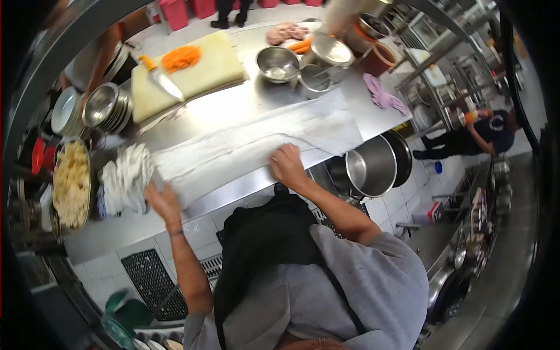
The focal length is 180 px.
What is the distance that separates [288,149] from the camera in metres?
0.476

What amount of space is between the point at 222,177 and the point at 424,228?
5.252 feet

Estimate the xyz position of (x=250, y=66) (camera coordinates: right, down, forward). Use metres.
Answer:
(-0.105, -0.397, 0.617)

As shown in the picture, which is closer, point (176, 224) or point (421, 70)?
point (176, 224)

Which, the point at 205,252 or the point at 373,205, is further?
the point at 373,205

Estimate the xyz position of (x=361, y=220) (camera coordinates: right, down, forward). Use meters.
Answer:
(0.219, 0.134, 0.418)

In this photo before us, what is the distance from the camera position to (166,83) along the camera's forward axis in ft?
1.710

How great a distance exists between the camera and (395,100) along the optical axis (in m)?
0.698

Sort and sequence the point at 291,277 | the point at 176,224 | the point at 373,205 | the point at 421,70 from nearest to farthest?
the point at 291,277 < the point at 176,224 < the point at 421,70 < the point at 373,205

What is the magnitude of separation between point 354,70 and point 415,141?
5.050 feet

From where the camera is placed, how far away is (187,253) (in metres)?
0.403

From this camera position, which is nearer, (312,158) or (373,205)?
(312,158)

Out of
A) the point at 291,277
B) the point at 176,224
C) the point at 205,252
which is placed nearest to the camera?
the point at 291,277

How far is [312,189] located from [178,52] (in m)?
0.719

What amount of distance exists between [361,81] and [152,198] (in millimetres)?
932

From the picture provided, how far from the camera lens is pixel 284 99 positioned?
2.073 ft

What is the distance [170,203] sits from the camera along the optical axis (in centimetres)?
43.1

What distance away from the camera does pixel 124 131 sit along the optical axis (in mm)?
489

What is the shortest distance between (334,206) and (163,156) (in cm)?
55.4

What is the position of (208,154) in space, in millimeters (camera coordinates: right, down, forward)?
(-221, -46, 547)

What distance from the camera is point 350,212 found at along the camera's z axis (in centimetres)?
43.6

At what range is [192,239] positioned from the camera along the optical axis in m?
1.177

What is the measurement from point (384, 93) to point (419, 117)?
2.577ft
